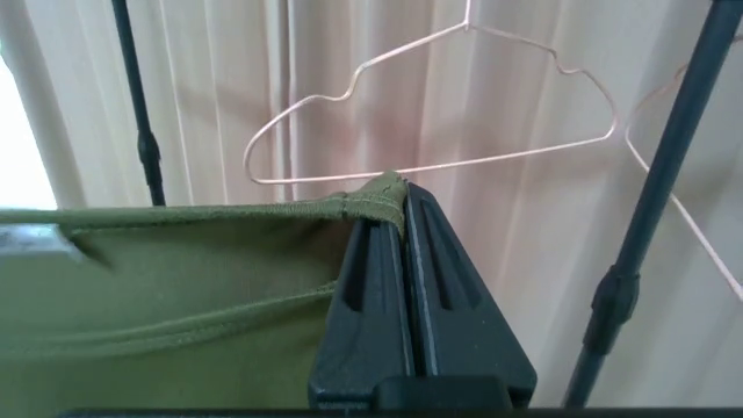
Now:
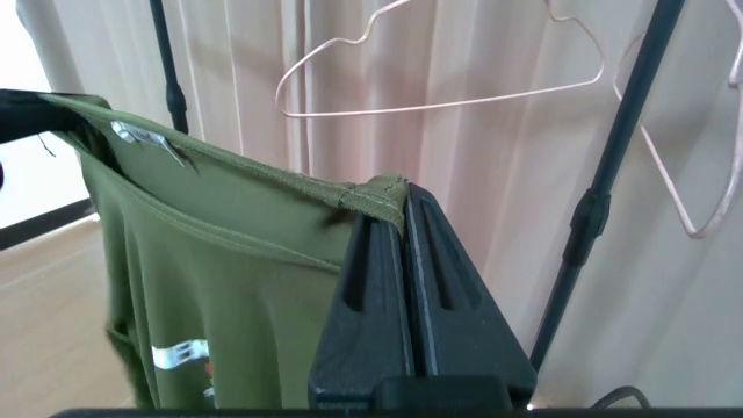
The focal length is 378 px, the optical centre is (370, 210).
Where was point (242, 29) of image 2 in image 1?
[227, 75]
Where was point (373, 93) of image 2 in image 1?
[363, 139]
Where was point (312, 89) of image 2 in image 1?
[298, 136]
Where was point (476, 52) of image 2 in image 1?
[473, 101]
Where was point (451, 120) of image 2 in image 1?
[447, 171]
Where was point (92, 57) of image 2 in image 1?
[75, 101]
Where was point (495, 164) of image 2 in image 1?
[496, 218]
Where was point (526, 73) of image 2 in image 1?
[527, 124]
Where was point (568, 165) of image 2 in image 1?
[576, 221]
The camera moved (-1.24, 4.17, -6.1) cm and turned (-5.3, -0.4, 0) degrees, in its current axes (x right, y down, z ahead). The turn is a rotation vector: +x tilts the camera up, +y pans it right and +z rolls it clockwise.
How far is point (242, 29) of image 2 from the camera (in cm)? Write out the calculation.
Same point in image 1: (227, 75)
Lens distortion: small
Corrected for the turn = (227, 75) rotated by (5.3, 0.4, 0) degrees = (225, 35)
Parallax in x = 225 - 242 = -17 px
Pixels from centre = 225 - 370 = -145 px
Depth = (focal length · move right - pixels from centre · move ahead) / parallax = (378 · (-1.24) - (-145) · (-6.1)) / (-17) = (-468.72 - 884.5) / (-17) = -1353.22 / (-17) = 79.6 cm
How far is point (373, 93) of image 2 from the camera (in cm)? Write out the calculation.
Same point in image 1: (363, 139)
Lens distortion: small
Corrected for the turn = (363, 139) rotated by (5.3, 0.4, 0) degrees = (366, 102)
Parallax in y = 102 - 93 = 9 px, too small to triangulate
Depth ≈ 75.8 cm
